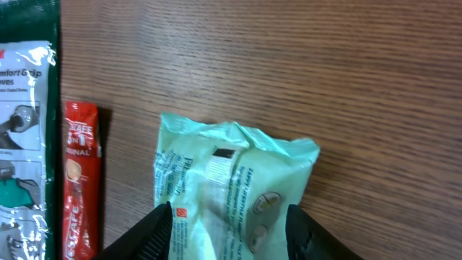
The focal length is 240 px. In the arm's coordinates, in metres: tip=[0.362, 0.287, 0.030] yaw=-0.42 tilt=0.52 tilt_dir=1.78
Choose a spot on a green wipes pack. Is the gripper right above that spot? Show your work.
Green wipes pack: pixel (232, 172)
Spot straight below the gripper: (230, 212)
Offset right in the image: about 0.001 m
Offset up in the image: about 0.017 m
Image right, in the arm's axes = (cos(yaw), sin(yaw)) = (cos(-0.42), sin(-0.42)) = (0.913, -0.408)
Image up, in the arm's axes = (-sin(yaw), cos(yaw)) = (0.408, 0.913)
Move = offset right * image right + offset up * image up = 0.001 * (0.913, -0.408) + 0.017 * (0.408, 0.913) = (0.008, 0.015) m
Goal = tip + move = (0.362, 0.287) + (0.008, 0.015) = (0.370, 0.302) m
Distance to move = sqrt(0.008^2 + 0.015^2) = 0.017 m
Lined up (within 0.02 m)? 0.017 < 0.02, so yes
